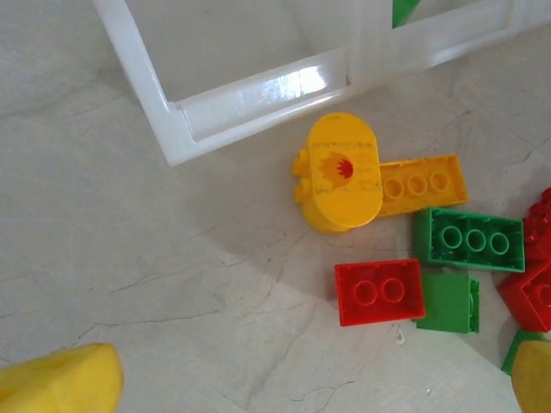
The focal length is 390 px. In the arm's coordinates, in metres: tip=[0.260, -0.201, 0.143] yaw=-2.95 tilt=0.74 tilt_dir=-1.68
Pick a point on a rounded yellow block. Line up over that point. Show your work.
Rounded yellow block: pixel (340, 191)
Where the gripper would land: (254, 338)
Offset right in the picture: about 0.038 m
Offset up in the picture: about 0.074 m
Picture right, in the arm's axes = (cos(yaw), sin(yaw)) = (cos(-2.95), sin(-2.95)) = (-0.982, -0.190)
Picture up, in the arm's axes = (-sin(yaw), cos(yaw)) = (0.190, -0.982)
Move = offset right * picture right + offset up * picture up = 0.038 * (-0.982, -0.190) + 0.074 * (0.190, -0.982) = (-0.023, -0.080) m
Target = tip + move = (0.260, -0.201) + (-0.023, -0.080) = (0.237, -0.281) m
Distance to move = sqrt((-0.023)^2 + (-0.080)^2) = 0.083 m
Already lined up (within 0.02 m)? 0.083 >= 0.02, so no
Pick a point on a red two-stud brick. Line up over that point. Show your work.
Red two-stud brick: pixel (375, 290)
Where the gripper would land: (254, 338)
Offset right in the picture: about 0.060 m
Offset up in the picture: about 0.024 m
Picture right, in the arm's axes = (cos(yaw), sin(yaw)) = (cos(-2.95), sin(-2.95)) = (-0.982, -0.190)
Picture up, in the arm's axes = (-sin(yaw), cos(yaw)) = (0.190, -0.982)
Move = offset right * picture right + offset up * picture up = 0.060 * (-0.982, -0.190) + 0.024 * (0.190, -0.982) = (-0.054, -0.035) m
Target = tip + move = (0.260, -0.201) + (-0.054, -0.035) = (0.206, -0.236) m
Distance to move = sqrt((-0.054)^2 + (-0.035)^2) = 0.064 m
Already lined up (within 0.02 m)? 0.064 >= 0.02, so no
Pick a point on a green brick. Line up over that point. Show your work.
Green brick: pixel (452, 237)
Where the gripper would land: (254, 338)
Offset right in the picture: about 0.111 m
Offset up in the picture: about 0.055 m
Picture right, in the arm's axes = (cos(yaw), sin(yaw)) = (cos(-2.95), sin(-2.95)) = (-0.982, -0.190)
Picture up, in the arm's axes = (-sin(yaw), cos(yaw)) = (0.190, -0.982)
Move = offset right * picture right + offset up * picture up = 0.111 * (-0.982, -0.190) + 0.055 * (0.190, -0.982) = (-0.099, -0.075) m
Target = tip + move = (0.260, -0.201) + (-0.099, -0.075) = (0.161, -0.276) m
Distance to move = sqrt((-0.099)^2 + (-0.075)^2) = 0.124 m
Already lined up (within 0.02 m)? 0.124 >= 0.02, so no
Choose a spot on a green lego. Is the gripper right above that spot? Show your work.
Green lego: pixel (406, 0)
Where the gripper would land: (254, 338)
Offset right in the picture: about 0.081 m
Offset up in the picture: about 0.197 m
Picture right, in the arm's axes = (cos(yaw), sin(yaw)) = (cos(-2.95), sin(-2.95)) = (-0.982, -0.190)
Picture up, in the arm's axes = (-sin(yaw), cos(yaw)) = (0.190, -0.982)
Move = offset right * picture right + offset up * picture up = 0.081 * (-0.982, -0.190) + 0.197 * (0.190, -0.982) = (-0.042, -0.209) m
Target = tip + move = (0.260, -0.201) + (-0.042, -0.209) = (0.218, -0.410) m
Distance to move = sqrt((-0.042)^2 + (-0.209)^2) = 0.213 m
Lined up (within 0.02 m)? 0.213 >= 0.02, so no
